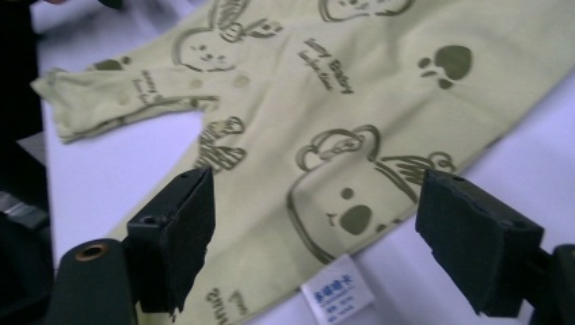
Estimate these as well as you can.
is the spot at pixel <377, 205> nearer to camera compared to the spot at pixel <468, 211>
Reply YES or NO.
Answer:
NO
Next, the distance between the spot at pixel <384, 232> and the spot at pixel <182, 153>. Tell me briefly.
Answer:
About 12.7 centimeters.
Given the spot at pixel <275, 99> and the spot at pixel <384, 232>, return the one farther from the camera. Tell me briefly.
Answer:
The farther one is the spot at pixel <275, 99>.
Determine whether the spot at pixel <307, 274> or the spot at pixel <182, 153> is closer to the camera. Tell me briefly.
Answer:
It's the spot at pixel <307, 274>.
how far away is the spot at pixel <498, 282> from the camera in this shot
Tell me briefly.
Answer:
Its depth is about 6.6 centimeters.
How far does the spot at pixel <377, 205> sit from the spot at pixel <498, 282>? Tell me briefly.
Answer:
Around 6.6 centimeters.
